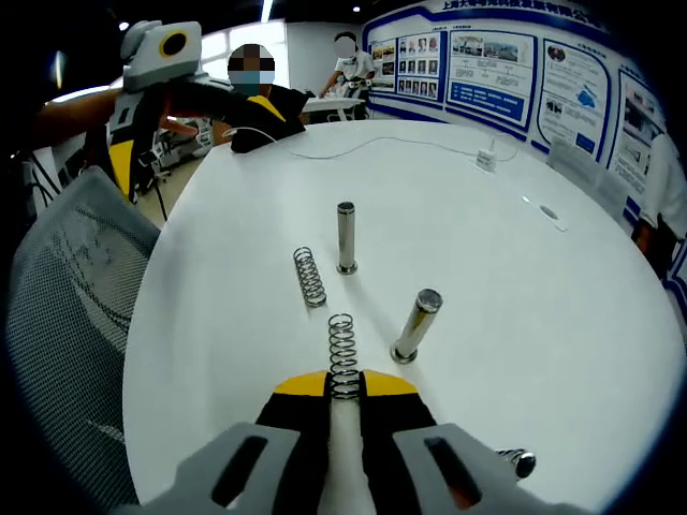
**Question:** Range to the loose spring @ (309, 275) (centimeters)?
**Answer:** 17.5 centimeters

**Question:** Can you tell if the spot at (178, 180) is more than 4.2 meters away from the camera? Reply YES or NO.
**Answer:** NO

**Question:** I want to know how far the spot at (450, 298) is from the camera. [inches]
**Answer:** 6.3 inches

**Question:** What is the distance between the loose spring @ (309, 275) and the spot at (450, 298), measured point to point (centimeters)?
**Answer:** 11.1 centimeters

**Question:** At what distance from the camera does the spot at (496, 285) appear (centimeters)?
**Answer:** 16.8 centimeters

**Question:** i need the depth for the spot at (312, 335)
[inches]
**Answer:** 5.6 inches

